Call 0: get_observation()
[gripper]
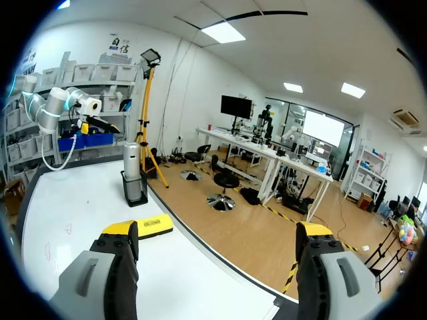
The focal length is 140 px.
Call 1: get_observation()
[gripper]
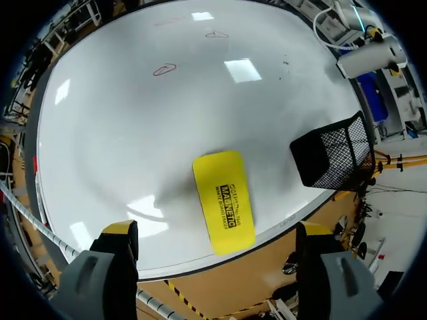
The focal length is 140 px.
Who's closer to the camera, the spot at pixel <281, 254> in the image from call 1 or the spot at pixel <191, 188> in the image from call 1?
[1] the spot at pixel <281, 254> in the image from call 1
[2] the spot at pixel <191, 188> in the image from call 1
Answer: [2]
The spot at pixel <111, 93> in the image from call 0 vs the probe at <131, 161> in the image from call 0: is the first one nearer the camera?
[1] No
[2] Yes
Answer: [1]
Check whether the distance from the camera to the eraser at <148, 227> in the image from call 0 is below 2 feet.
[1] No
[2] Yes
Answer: [2]
